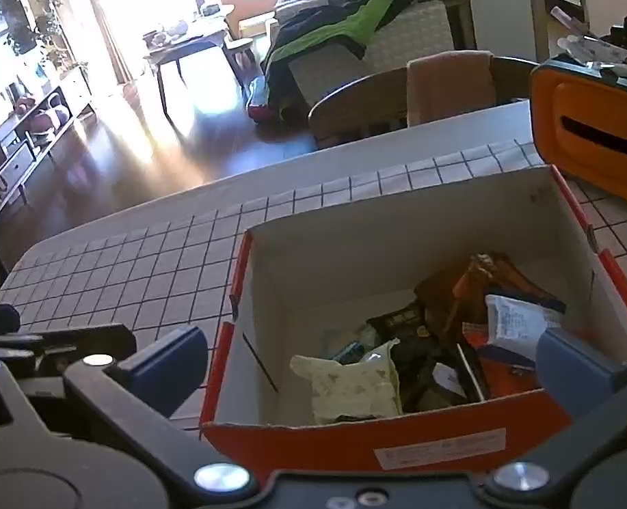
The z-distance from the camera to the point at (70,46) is 3.88 m.
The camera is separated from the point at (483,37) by 1.99 m.
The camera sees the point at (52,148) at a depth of 3.58 m.
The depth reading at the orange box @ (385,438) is 0.27 m.
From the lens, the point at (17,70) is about 3.37 m away.
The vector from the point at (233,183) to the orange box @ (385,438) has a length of 0.54 m.
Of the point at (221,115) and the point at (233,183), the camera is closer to the point at (233,183).
